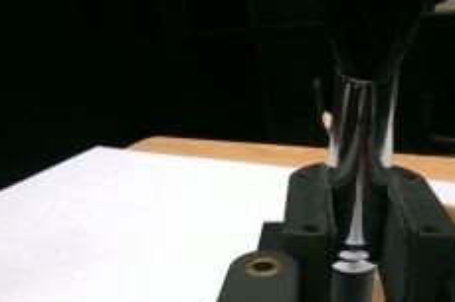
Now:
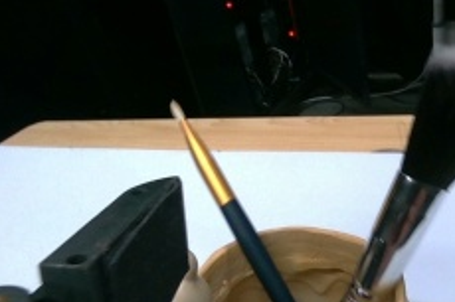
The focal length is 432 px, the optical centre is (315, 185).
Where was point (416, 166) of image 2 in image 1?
moved
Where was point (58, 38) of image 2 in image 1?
[161, 74]
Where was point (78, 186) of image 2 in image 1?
[197, 185]
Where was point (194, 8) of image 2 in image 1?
[280, 60]
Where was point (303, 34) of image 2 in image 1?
hidden
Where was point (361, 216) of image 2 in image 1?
hidden
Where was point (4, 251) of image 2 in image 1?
[142, 225]
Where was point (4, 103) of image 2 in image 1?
[110, 123]
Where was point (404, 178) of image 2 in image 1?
moved
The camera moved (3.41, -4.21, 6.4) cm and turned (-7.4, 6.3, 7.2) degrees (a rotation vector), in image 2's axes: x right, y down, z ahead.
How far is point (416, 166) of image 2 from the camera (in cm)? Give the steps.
In image 1: it moved, so can't triangulate
Depth ≈ 11.7 cm
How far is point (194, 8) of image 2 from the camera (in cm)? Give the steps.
In image 1: (280, 60)
Lens distortion: small
Corrected for the turn = (280, 60) rotated by (7.4, -6.3, -7.2) degrees = (209, 3)
Disparity in x = 209 - 194 = 15 px
Pixels from centre = 209 - 315 = -106 px
Depth = (focal length × move right - pixels from centre × move ahead) / disparity = (432 × 3.41 - (-106) × 6.4) / 15 = (1473.12 - (-678.4)) / 15 = 2151.52 / 15 = 143.4 cm
